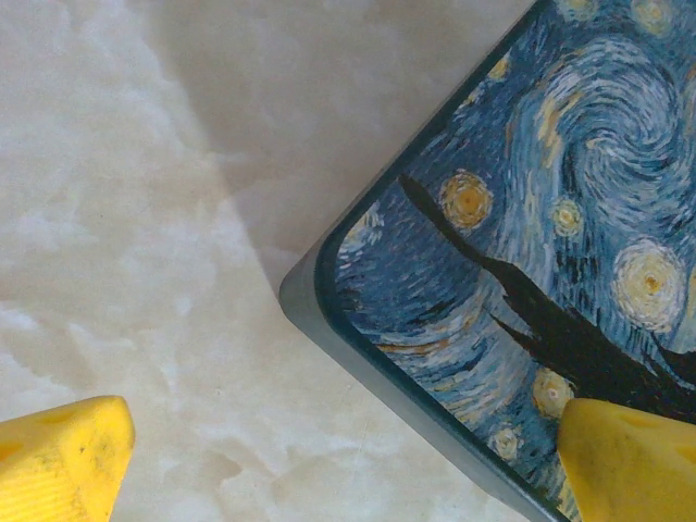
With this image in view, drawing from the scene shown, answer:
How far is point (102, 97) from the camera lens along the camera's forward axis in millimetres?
147

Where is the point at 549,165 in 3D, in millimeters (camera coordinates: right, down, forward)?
(50, -24, 102)

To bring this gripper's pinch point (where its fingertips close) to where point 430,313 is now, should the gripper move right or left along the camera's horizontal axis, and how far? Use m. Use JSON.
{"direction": "right", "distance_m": 0.018}

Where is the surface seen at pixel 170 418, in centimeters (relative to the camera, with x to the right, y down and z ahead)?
(-5.7, 5.1, 14.1)

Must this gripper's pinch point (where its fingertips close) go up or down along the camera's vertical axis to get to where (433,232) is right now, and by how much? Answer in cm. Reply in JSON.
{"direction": "up", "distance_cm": 4.1}

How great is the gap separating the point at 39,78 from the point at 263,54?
0.08 meters

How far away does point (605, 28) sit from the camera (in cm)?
11.2

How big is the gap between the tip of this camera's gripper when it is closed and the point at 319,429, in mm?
65

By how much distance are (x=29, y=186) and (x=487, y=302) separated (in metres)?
0.14

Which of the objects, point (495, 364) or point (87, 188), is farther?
point (87, 188)

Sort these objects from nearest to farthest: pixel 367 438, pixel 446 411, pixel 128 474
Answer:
1. pixel 446 411
2. pixel 128 474
3. pixel 367 438

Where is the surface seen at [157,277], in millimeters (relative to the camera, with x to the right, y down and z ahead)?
(-62, 5, 145)

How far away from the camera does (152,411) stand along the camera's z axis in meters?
0.14

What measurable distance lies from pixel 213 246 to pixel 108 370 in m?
0.05

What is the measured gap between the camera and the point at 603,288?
0.335 feet

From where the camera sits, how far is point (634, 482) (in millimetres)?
72

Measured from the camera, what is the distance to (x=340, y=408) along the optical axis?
15.7 centimetres

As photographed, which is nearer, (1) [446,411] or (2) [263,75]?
(1) [446,411]

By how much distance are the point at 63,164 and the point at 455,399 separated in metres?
0.14

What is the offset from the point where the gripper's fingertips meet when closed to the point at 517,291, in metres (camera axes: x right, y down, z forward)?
(0.039, -0.028, 0.002)

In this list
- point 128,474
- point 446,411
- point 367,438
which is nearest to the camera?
point 446,411

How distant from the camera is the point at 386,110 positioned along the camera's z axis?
0.18 meters

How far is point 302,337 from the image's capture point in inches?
6.14

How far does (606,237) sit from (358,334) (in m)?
0.07

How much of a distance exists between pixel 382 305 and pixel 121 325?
9.7cm

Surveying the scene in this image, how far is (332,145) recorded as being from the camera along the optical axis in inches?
6.62

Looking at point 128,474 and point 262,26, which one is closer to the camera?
point 128,474
